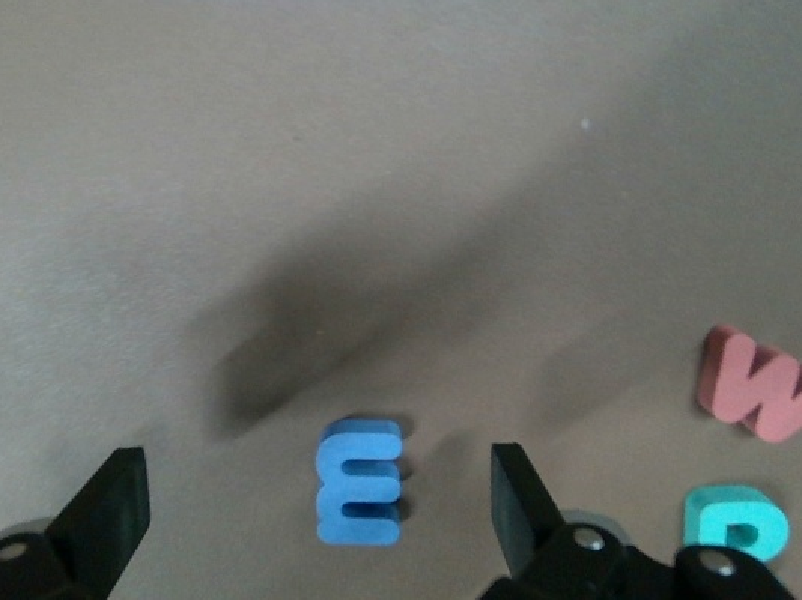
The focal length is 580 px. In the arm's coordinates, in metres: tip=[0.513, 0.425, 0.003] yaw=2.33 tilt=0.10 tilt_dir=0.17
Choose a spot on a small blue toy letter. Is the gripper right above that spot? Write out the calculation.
Small blue toy letter: at (360, 490)
Going straight down, the gripper lands at: (320, 451)
Gap right in the image ~ 0.012 m
Gap up in the image ~ -0.012 m
Image right, in the arm's axes = (cos(yaw), sin(yaw)) = (cos(2.33), sin(2.33)) = (-0.688, 0.725)
Image up, in the arm's axes = (-sin(yaw), cos(yaw)) = (-0.725, -0.688)
Move = gap right * image right + gap up * image up = 0.012 * (-0.688, 0.725) + (-0.012) * (-0.725, -0.688) = (0.000, 0.017) m
Target = tip + move = (0.513, 0.425) + (0.000, 0.017) = (0.513, 0.442) m
Length of the move = sqrt(0.000**2 + 0.017**2) = 0.017 m
Lined up (within 0.02 m)? 0.017 < 0.02, so yes
